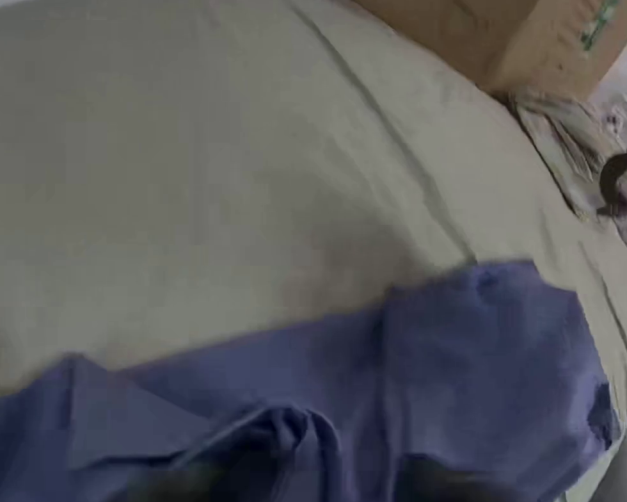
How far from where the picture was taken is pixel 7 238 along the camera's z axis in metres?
0.177

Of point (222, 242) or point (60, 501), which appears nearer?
point (60, 501)

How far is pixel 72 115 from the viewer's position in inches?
10.61

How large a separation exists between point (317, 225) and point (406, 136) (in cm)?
20.8

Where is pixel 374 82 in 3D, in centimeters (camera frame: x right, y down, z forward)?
(8.6, -24.4, 48.8)

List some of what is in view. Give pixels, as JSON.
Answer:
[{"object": "blue shirt", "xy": [460, 362]}]

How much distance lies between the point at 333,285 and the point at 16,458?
19.7 centimetres

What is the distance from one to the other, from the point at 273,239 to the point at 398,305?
8.9cm

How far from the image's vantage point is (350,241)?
254mm

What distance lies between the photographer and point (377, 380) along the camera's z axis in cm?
18.1

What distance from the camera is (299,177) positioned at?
28.5cm

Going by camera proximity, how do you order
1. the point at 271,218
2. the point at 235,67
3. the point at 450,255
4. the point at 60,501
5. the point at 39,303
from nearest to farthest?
1. the point at 60,501
2. the point at 39,303
3. the point at 271,218
4. the point at 450,255
5. the point at 235,67

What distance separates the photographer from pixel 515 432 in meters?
0.159

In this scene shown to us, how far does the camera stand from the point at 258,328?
0.623ft

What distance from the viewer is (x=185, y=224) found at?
222 millimetres

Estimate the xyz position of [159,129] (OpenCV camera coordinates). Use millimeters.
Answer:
(-127, -105, 281)

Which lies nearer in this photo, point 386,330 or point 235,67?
point 386,330

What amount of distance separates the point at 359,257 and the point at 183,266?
115 millimetres
